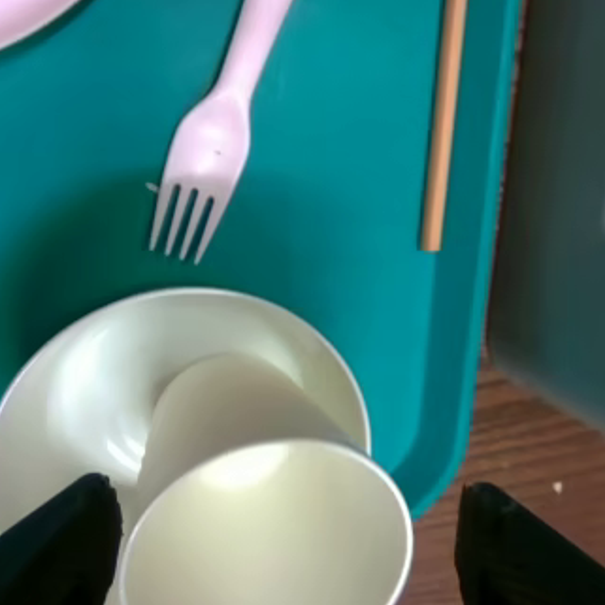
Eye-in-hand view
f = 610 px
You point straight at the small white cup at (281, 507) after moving 0.2 centimetres to the left and 8.4 centimetres down.
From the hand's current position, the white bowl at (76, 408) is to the left.
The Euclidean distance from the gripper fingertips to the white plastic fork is 14.0 centimetres.
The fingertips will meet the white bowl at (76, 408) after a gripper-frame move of 6.9 centimetres to the left, 5.0 centimetres down and 9.1 centimetres forward.
